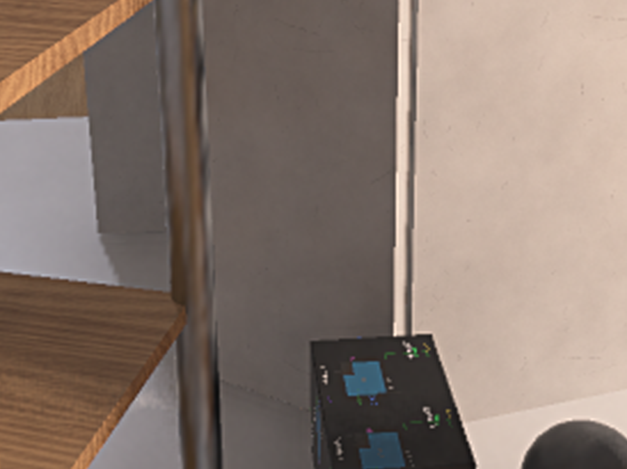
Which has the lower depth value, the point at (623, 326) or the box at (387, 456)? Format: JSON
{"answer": "box at (387, 456)"}
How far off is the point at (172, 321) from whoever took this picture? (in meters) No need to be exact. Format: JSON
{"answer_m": 0.51}
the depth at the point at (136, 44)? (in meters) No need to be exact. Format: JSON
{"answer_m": 0.86}
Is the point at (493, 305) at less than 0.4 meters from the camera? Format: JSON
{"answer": false}
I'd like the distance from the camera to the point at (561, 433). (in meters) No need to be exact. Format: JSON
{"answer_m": 0.60}
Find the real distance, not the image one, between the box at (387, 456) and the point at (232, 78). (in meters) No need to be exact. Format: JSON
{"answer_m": 0.21}
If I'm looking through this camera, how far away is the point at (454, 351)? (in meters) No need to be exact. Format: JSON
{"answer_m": 0.69}
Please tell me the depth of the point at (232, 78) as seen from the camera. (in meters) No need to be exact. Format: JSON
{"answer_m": 0.65}
